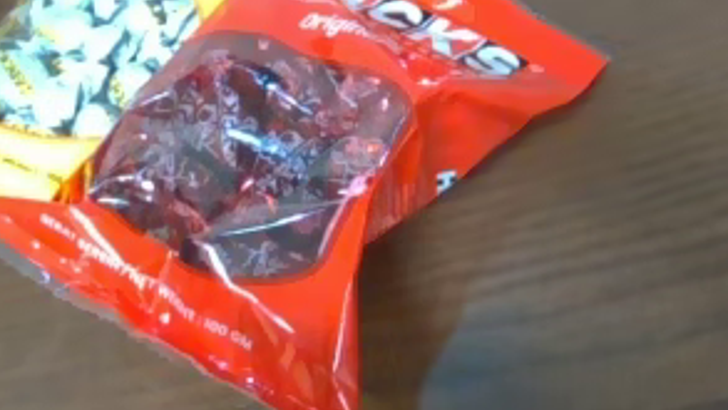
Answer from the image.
Is the camera more than 0.1 metres away from the spot at (684, 207)? yes
How far apart, point to point, are the spot at (684, 207) and the spot at (619, 381) (metres)? A rough figure will do. Digits only. 0.05
How far do you reckon the spot at (177, 234) is from the spot at (282, 125) (metres)? A rough figure will do. Digits only. 0.04
